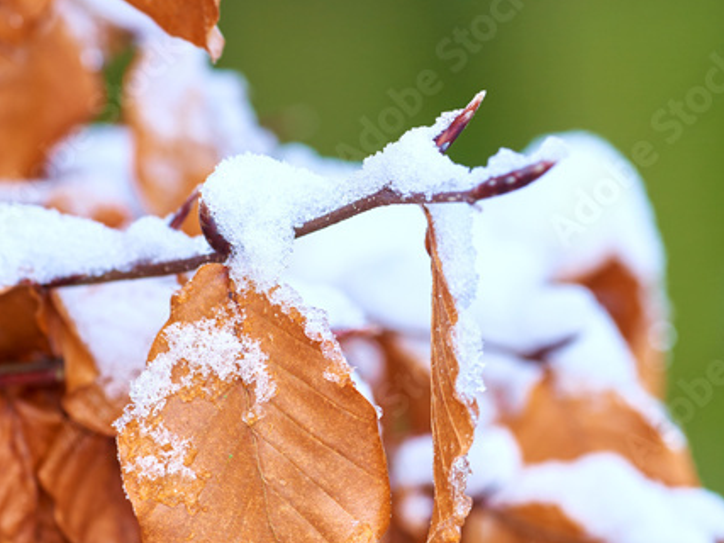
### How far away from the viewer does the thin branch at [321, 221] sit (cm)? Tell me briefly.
Looks like 23.5 cm.

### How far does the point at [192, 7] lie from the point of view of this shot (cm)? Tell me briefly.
Depth: 25.4 cm.

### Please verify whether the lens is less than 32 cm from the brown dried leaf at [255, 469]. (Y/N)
Y

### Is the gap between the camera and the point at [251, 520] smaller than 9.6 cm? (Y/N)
N

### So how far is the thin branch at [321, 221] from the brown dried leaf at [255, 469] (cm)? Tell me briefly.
Best guess: 4.0 cm.

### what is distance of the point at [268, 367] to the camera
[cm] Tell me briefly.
Close to 23.8 cm.

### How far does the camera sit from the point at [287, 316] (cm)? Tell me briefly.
23.7 cm, roughly.

